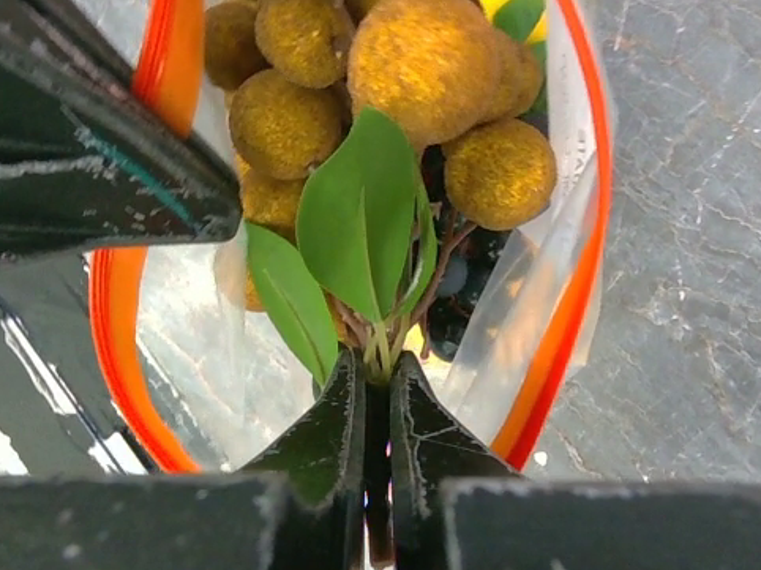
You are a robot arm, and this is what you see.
The width across the green leaf at pixel [354, 215] works out to 0.023 metres.
A straight line from the food at pixel [284, 122] to the green leaf at pixel [354, 215] would be 0.035 metres long.
The food at pixel [284, 122] lies at roughly 0.140 metres from the camera.
Relative to the camera, the green leaf at pixel [354, 215] sits at a depth of 0.120 metres.
